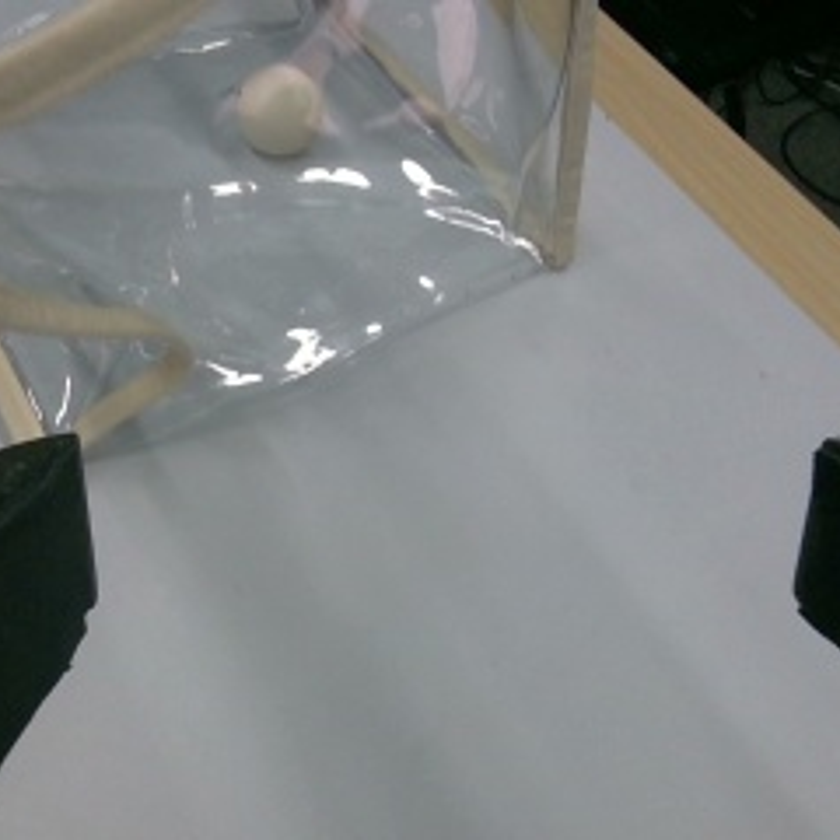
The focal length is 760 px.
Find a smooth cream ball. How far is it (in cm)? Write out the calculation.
Pixel: (281, 99)
Edge pixels: (239, 110), (323, 110)
Size in pixels = 323 - 239 = 84 px
True size: about 4.2 cm
Depth = focal length * true size / size in pixels = 760 * 4.2 / 84 = 38.0 cm
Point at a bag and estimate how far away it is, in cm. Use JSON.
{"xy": [197, 187], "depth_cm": 34.4}
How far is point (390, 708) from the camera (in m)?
0.245
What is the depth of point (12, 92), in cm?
11.8
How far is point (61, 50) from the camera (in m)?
0.120
